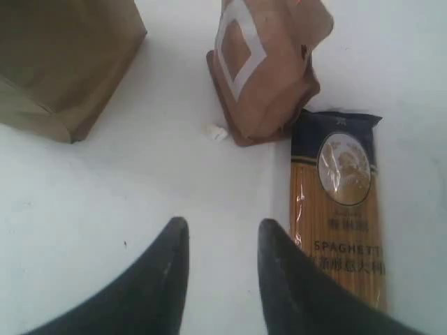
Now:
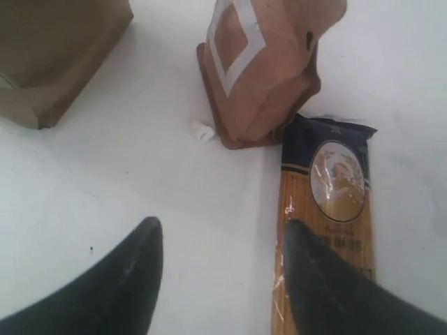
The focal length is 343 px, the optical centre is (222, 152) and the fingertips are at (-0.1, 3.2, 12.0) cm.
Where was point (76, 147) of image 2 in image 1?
[105, 156]
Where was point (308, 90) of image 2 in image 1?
[308, 92]
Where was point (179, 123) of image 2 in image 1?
[194, 127]
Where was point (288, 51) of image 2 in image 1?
[287, 60]
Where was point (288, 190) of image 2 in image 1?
[297, 180]
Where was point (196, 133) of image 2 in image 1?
[210, 135]
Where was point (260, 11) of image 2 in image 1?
[260, 25]
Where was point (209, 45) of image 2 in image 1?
[217, 55]
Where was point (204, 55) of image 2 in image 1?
[214, 63]
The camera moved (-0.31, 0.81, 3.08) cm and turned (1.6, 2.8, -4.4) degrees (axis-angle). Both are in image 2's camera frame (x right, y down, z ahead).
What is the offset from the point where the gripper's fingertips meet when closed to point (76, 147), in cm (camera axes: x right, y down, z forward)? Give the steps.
Same point in image 1: (105, 156)
Lens distortion: small, but the point shifts too little to triangulate reliably
Depth by eye ≈ 30.8 cm
Right of the camera = (x - centre x) × depth / focal length = (76 - 222) × 30.8 / 343 = -13.1 cm
Down from the camera = (y - centre y) × depth / focal length = (147 - 152) × 30.8 / 343 = -0.4 cm
Offset = (right, down, depth) - fingertips = (-13.1, -0.4, 30.8) - (-0.1, 3.2, 12.0) = (-13.0, -3.6, 18.8) cm
Would the fingertips close on that exact spot? no
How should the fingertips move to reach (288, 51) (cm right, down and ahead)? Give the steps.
Same point in image 1: (287, 60)
Lens distortion: small
With the camera's turn undone = (287, 60) rotated by (-1.6, -2.8, 4.4) degrees = (276, 75)
Parallax in y = 75 - 51 = 24 px
Pixels from centre = 75 - 152 = -77 px
Depth = (focal length × move down - pixels from centre × move ahead) / parallax = (343 × 0.81 - (-77) × 3.08) / 24 = (277.83 - (-237.16)) / 24 = 514.99 / 24 = 21.5 cm
Right of the camera = (x - centre x) × depth / focal length = (288 - 222) × 21.5 / 343 = 4.1 cm
Down from the camera = (y - centre y) × depth / focal length = (51 - 152) × 21.5 / 343 = -6.3 cm
Offset = (right, down, depth) - fingertips = (4.1, -6.3, 21.5) - (-0.1, 3.2, 12.0) = (4.2, -9.5, 9.5) cm
Would the fingertips close on that exact spot? no
